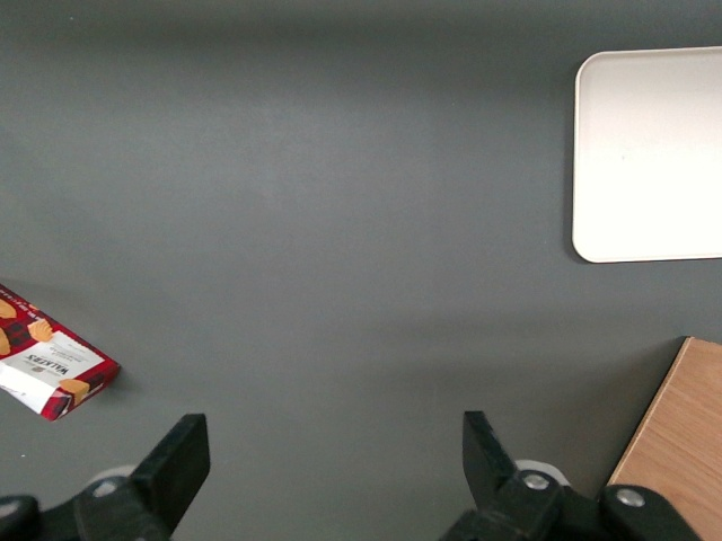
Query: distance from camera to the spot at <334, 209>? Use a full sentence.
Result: The camera sees the spot at <334, 209> at a depth of 57.6 centimetres.
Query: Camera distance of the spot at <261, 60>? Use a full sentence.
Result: The depth of the spot at <261, 60> is 55.0 centimetres.
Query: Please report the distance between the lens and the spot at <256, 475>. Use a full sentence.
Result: The estimated depth of the spot at <256, 475> from the camera is 62.9 centimetres.
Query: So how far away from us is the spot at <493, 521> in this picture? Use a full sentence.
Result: The camera is separated from the spot at <493, 521> by 8.3 centimetres.
